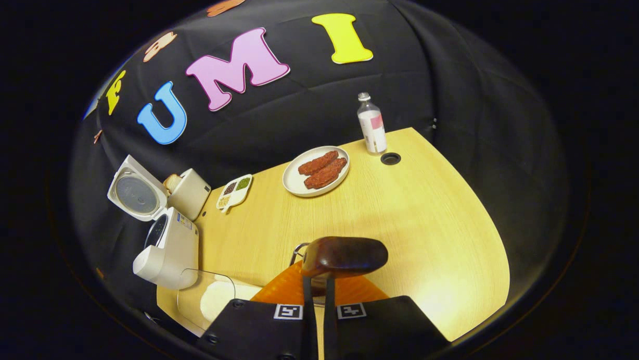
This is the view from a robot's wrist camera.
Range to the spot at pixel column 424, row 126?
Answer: Around 0.641 m
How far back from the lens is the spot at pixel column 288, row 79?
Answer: Around 0.497 m
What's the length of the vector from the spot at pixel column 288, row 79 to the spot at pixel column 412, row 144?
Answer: Around 0.483 m
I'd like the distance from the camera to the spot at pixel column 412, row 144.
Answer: Around 0.423 m
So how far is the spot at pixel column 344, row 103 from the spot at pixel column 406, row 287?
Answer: Around 0.648 m
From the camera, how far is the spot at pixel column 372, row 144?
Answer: Around 0.420 m
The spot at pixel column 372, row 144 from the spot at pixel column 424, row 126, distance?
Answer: Around 0.452 m
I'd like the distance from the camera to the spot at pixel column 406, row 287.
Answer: Around 0.177 m
